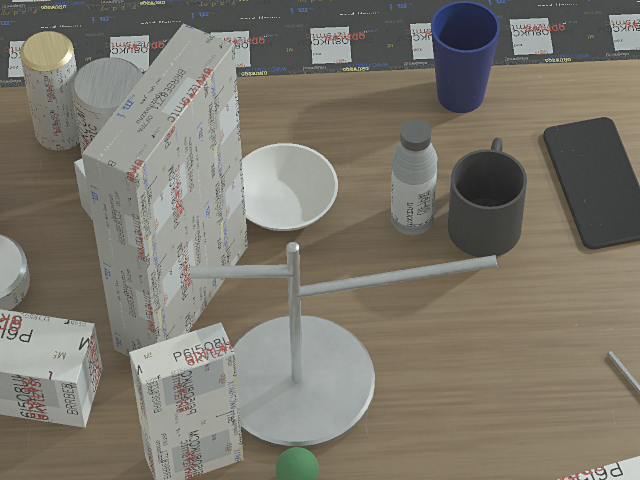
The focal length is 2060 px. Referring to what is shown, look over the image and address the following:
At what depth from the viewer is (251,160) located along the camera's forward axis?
2104 millimetres

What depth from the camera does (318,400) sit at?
194.7 cm

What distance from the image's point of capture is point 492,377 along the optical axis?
6.484 feet

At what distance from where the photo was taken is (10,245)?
2.031 metres

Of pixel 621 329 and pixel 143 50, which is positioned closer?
pixel 621 329

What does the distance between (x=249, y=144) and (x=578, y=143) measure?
1.118 ft

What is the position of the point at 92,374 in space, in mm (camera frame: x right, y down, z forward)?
(-214, 127, 1946)

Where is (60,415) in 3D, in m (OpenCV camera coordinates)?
(-0.244, 0.165, 1.937)

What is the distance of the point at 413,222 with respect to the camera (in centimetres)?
205.9

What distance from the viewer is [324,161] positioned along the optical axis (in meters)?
2.097

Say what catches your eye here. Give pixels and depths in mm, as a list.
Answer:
- box (188, 403): 1813 mm

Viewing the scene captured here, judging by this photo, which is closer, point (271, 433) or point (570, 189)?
point (271, 433)

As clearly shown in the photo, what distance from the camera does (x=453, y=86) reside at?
2131 millimetres

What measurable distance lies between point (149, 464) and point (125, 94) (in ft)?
1.242

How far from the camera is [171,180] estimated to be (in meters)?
1.816

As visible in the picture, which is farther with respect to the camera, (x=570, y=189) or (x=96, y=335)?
(x=570, y=189)

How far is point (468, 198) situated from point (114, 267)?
40.7 centimetres

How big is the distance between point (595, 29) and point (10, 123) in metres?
1.332
